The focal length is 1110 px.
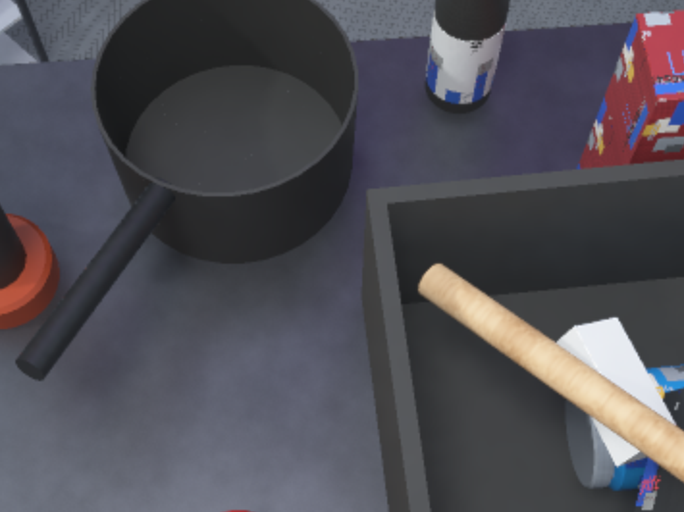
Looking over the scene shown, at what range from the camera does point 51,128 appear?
0.95 meters

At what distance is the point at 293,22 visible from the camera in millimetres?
903

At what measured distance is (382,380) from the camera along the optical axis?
29.38 inches

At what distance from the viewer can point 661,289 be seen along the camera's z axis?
88.1 cm

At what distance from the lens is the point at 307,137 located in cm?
94.2

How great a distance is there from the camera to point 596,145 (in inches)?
33.55

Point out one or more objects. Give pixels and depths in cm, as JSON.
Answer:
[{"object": "hammer", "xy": [679, 453], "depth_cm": 64.6}]
